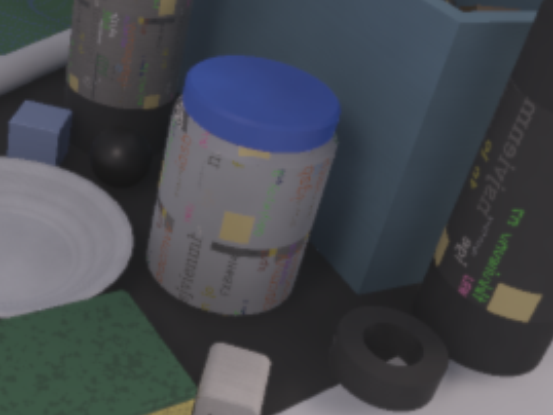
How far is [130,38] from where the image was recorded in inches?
20.15

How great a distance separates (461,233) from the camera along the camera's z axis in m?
0.45

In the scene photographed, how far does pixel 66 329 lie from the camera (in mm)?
368

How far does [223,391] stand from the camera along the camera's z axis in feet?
1.21

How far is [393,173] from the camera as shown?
46.1 cm

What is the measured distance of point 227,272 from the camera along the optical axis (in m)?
0.43

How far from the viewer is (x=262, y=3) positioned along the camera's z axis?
0.55 meters

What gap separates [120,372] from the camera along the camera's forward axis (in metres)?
0.35

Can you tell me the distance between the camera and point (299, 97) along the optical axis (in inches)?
16.62
